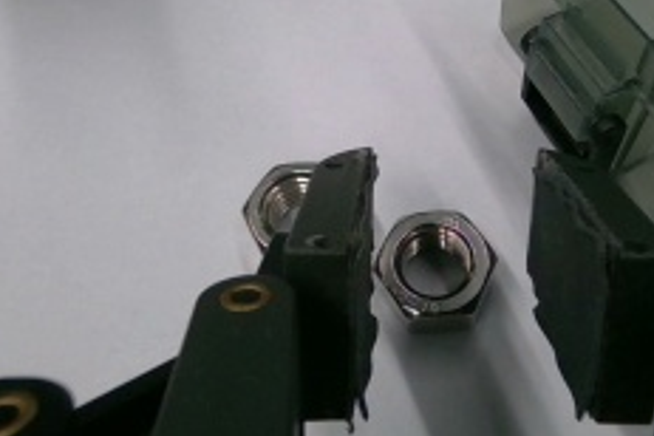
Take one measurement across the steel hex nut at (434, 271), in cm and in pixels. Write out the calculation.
Physical span ≈ 2.2 cm
Opposite edges: (434, 213), (434, 329)
Span in pixels = 329 - 213 = 116 px
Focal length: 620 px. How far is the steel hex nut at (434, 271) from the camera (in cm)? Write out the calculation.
Depth = focal length · physical span / span in pixels = 620 · 2.2 / 116 = 11.8 cm
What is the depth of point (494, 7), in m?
0.164
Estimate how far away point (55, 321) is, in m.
0.128
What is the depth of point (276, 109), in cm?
15.2
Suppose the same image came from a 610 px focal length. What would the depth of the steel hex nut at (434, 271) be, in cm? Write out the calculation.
Depth = focal length · physical span / span in pixels = 610 · 2.2 / 116 = 11.6 cm
